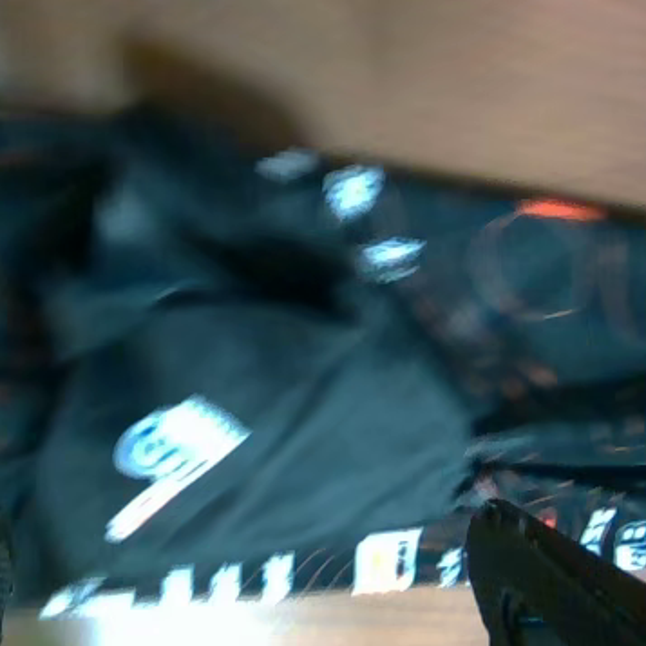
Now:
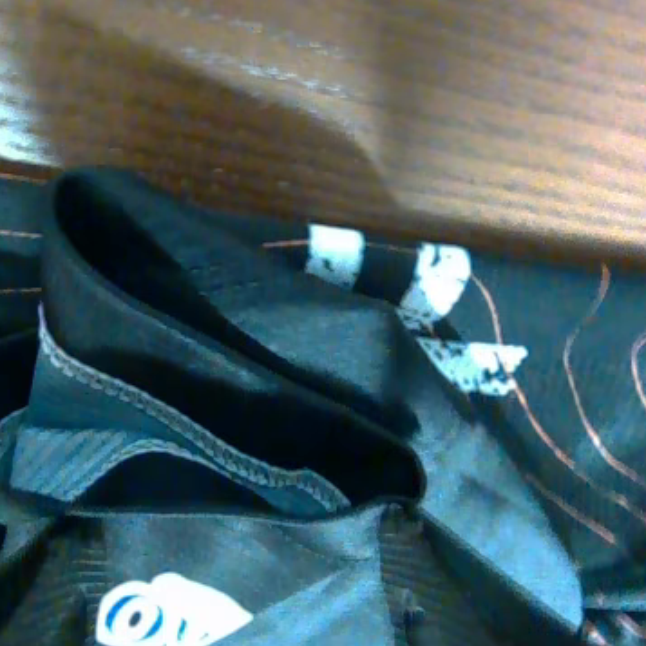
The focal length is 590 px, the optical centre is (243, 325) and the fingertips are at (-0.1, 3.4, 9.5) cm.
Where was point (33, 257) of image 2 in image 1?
[92, 168]
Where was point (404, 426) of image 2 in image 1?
[348, 273]
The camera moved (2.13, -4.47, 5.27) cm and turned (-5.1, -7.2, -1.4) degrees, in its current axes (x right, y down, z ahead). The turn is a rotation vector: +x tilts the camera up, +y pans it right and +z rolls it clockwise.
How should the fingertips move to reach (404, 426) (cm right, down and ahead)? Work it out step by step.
In image 1: (348, 273)
Lens distortion: small
Corrected for the turn = (348, 273) rotated by (5.1, 7.2, 1.4) degrees = (430, 221)
Disparity in y = 221 - 426 = -205 px
Pixels from centre = 221 - 325 = -104 px
Depth = (focal length * move down - pixels from centre * move ahead) / disparity = (590 * (-4.47) - (-104) * 5.27) / (-205) = (-2637.3 - (-548.08)) / (-205) = -2089.22 / (-205) = 10.2 cm
Right of the camera = (x - centre x) * depth / focal length = (404 - 243) * 10.2 / 590 = 2.8 cm
Down from the camera = (y - centre y) * depth / focal length = (426 - 325) * 10.2 / 590 = 1.7 cm
Offset = (right, down, depth) - fingertips = (2.8, 1.7, 10.2) - (-0.1, 3.4, 9.5) = (2.9, -1.7, 0.7) cm
Would closing now pinch that exact spot? maybe
